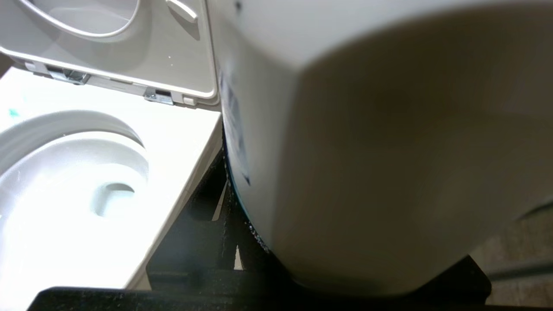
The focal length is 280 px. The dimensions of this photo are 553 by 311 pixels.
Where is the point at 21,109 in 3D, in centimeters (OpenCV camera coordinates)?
(-44.8, -7.9, 48.2)

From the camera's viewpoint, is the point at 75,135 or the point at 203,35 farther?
the point at 75,135

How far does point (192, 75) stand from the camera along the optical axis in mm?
461

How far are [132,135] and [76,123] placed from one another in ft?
0.343

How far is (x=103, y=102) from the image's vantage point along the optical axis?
19.95 inches

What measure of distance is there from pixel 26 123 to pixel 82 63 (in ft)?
0.462

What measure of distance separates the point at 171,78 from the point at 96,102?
15.8cm

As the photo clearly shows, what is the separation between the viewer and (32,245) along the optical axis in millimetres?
492

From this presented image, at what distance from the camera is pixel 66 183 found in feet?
1.825

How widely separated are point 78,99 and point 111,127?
0.071m

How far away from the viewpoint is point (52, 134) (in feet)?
1.686

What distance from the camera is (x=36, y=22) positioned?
0.428m

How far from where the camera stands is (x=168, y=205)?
432 mm

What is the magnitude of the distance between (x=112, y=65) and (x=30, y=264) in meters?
0.370

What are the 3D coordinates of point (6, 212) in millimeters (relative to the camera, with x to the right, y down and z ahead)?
(-472, 100, 479)

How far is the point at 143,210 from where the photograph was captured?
426 millimetres

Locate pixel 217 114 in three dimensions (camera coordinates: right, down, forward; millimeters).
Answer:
(-112, -76, 515)

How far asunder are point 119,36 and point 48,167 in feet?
1.010

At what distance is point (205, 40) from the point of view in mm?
407

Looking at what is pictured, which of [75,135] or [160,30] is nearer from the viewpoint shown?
[160,30]
